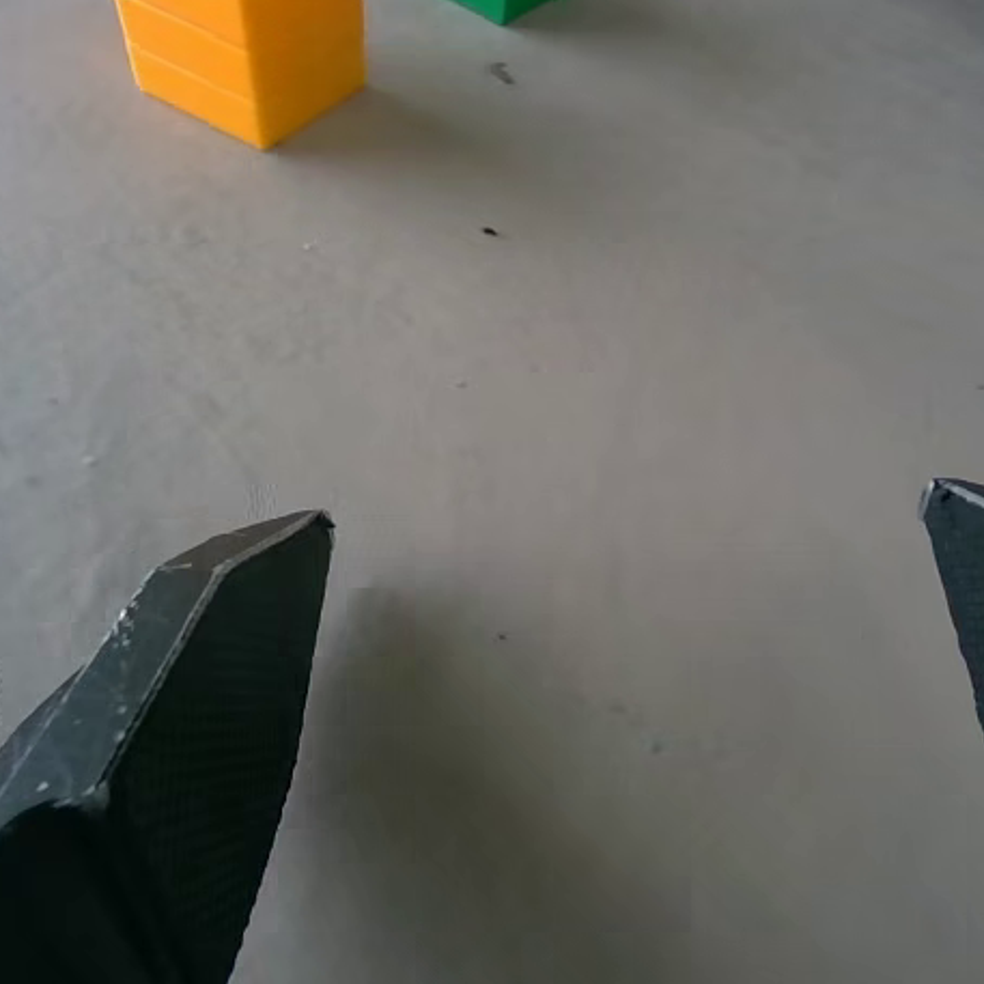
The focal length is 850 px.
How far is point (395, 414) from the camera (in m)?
0.130
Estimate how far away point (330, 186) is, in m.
0.162
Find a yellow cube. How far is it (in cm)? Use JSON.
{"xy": [255, 48], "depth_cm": 15.1}
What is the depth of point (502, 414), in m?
0.134
